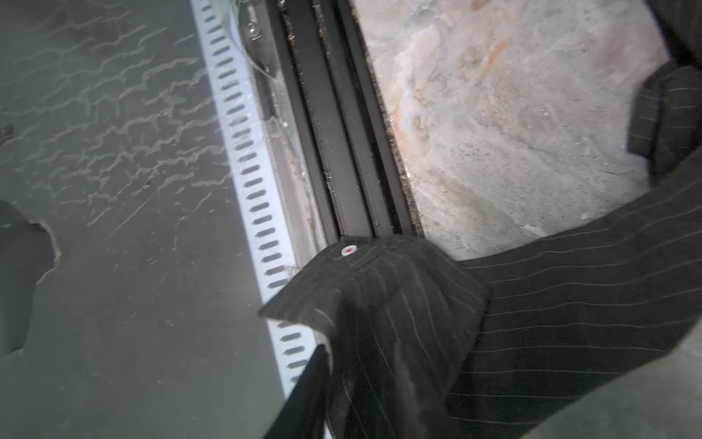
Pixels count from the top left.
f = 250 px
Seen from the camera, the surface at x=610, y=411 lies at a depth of 6.7 in.
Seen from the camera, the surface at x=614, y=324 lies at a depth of 5.9 in.
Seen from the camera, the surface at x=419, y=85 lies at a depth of 8.4 in.
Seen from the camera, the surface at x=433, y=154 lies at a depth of 8.2 in.
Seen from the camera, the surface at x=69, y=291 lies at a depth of 9.7 in.
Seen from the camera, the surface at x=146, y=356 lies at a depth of 9.3 in.
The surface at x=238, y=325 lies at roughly 8.7 in from the camera.
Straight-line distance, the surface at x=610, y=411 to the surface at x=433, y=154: 8.3 in.
